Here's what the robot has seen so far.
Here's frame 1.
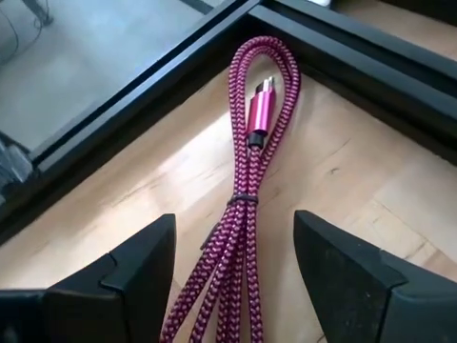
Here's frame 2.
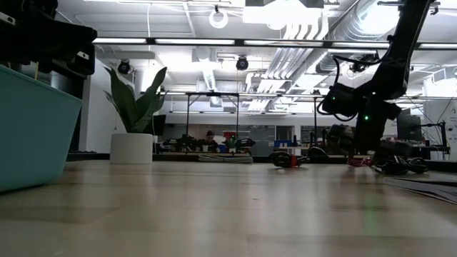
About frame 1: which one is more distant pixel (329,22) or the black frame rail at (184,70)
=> the black frame rail at (184,70)
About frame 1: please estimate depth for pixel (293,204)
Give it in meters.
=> I'd say 0.119 m.
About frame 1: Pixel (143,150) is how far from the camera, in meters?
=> Looks like 0.157 m.
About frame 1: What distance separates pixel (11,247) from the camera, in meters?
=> Around 0.151 m.
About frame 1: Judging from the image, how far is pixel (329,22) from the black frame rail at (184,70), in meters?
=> It comes to 0.073 m.
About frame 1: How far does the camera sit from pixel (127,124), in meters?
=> It's about 0.164 m away.
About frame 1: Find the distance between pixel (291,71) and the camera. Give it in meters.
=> It's 0.143 m away.
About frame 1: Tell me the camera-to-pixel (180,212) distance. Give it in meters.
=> 0.132 m from the camera.
